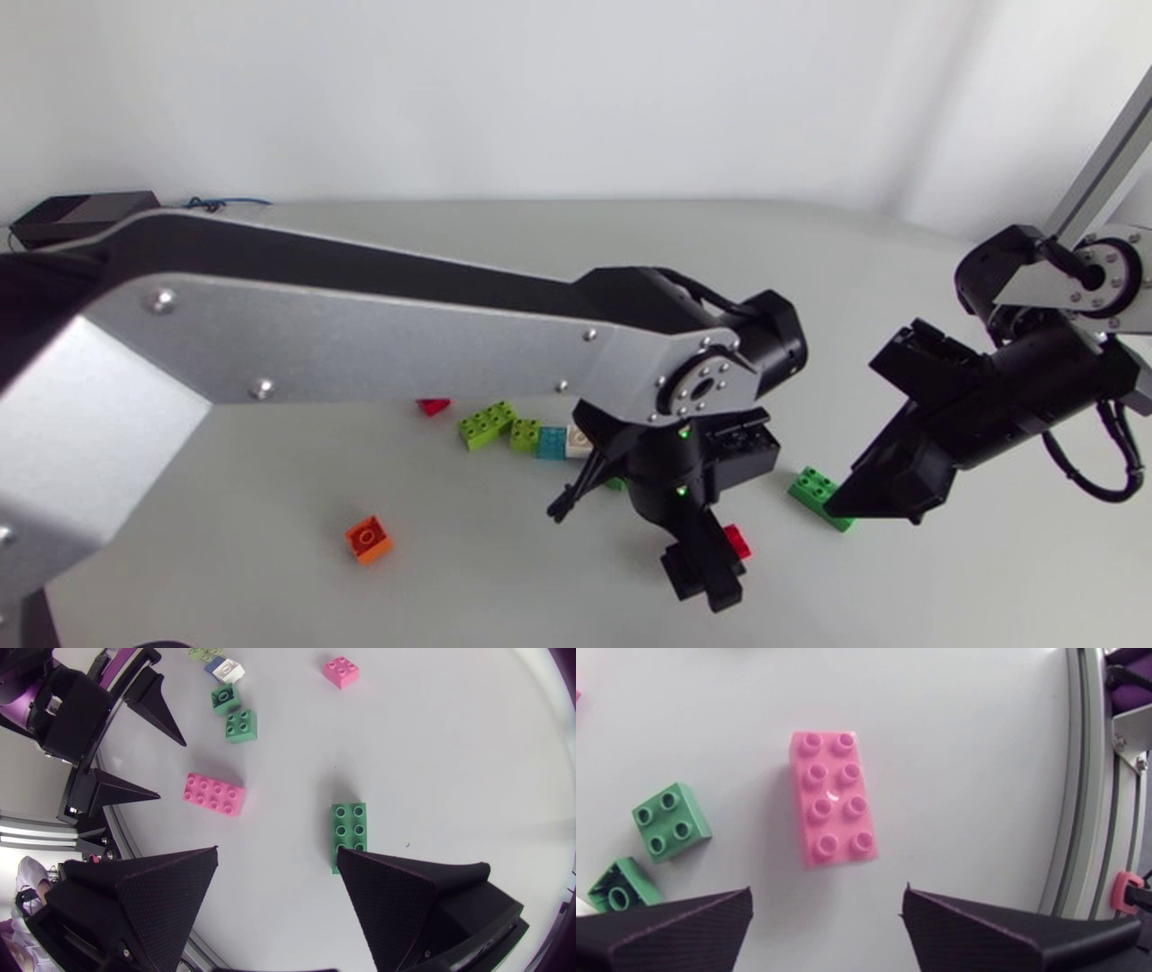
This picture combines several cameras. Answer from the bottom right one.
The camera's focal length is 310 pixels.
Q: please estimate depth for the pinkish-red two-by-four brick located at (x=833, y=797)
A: around 14.6 centimetres
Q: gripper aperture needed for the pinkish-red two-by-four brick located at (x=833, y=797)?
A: around 3.3 centimetres
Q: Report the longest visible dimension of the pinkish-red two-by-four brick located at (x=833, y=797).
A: around 6.3 centimetres
